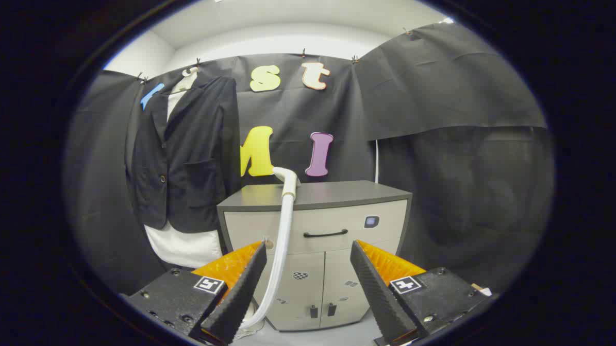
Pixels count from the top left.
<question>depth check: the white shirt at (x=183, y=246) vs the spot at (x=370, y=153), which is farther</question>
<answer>spot at (x=370, y=153)</answer>
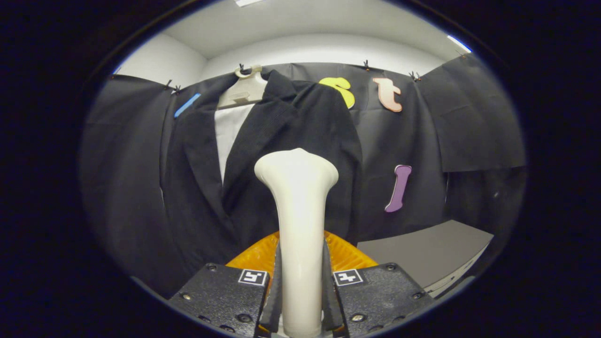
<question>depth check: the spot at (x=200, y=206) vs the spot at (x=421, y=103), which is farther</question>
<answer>spot at (x=421, y=103)</answer>
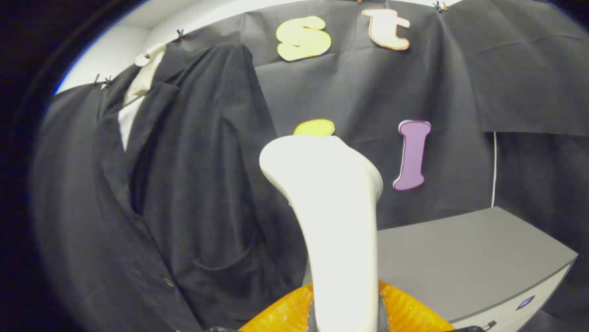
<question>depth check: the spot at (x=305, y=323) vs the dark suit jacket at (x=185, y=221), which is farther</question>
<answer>dark suit jacket at (x=185, y=221)</answer>
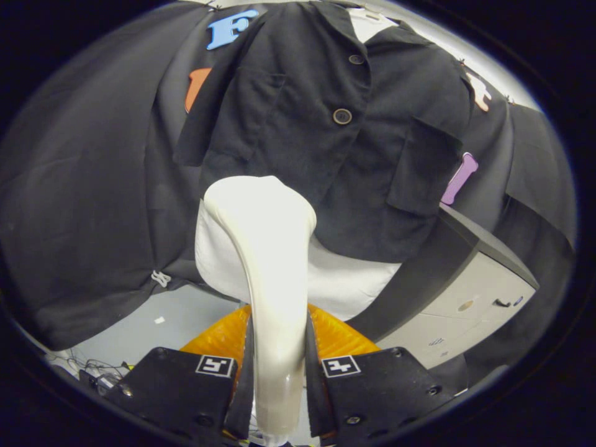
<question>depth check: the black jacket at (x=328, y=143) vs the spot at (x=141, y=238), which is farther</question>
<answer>spot at (x=141, y=238)</answer>
